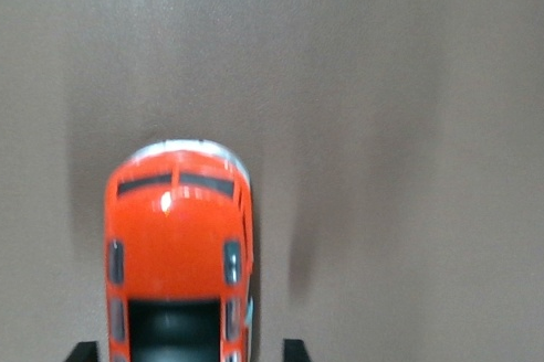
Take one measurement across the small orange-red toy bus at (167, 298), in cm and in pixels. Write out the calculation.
True size ≈ 4.8 cm
Endpoints: (106, 298), (249, 298)
Apparent size = 249 - 106 = 143 px
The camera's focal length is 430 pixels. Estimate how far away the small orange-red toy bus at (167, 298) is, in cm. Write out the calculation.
Distance from the camera = focal length * true size / apparent size = 430 * 4.8 / 143 = 14.4 cm
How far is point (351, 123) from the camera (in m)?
0.17
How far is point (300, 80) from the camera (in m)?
0.16
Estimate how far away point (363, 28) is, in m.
0.16
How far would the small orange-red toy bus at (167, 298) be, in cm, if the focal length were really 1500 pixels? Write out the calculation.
Distance from the camera = focal length * true size / apparent size = 1500 * 4.8 / 143 = 50.3 cm
